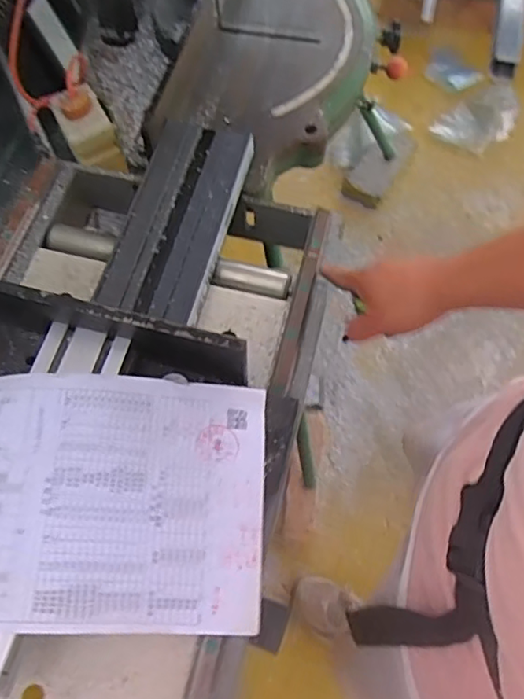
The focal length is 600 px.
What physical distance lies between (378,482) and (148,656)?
36.28 inches

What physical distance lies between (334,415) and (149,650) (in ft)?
3.050

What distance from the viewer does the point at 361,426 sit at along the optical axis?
142.2cm

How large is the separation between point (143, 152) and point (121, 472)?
0.412 m

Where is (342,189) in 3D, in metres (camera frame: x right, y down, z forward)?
(0.224, -0.449, 1.661)

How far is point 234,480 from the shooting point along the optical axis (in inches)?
21.62

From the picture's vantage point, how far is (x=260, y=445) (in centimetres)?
56.2

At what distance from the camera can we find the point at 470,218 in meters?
1.692

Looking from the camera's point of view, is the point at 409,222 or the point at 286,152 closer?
the point at 286,152

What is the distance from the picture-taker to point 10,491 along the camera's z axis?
49.3cm

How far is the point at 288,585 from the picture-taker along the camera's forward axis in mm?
1301

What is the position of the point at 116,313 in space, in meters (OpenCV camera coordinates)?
(-0.131, -0.033, 0.532)

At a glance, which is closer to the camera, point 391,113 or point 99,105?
point 99,105

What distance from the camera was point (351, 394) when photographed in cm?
144.4

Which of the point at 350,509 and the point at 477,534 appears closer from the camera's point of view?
the point at 477,534

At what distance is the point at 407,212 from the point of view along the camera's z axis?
1.689 metres

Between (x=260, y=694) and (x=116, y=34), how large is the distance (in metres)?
1.188

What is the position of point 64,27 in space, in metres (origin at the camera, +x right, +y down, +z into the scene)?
(-0.411, -0.670, 1.201)

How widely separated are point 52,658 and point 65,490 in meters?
0.157

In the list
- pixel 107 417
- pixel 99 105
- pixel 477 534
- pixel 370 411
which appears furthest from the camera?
pixel 370 411

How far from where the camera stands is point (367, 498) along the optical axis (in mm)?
1356

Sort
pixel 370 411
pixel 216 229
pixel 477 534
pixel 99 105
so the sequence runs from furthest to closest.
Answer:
1. pixel 370 411
2. pixel 99 105
3. pixel 216 229
4. pixel 477 534

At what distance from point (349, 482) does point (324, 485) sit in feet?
0.203
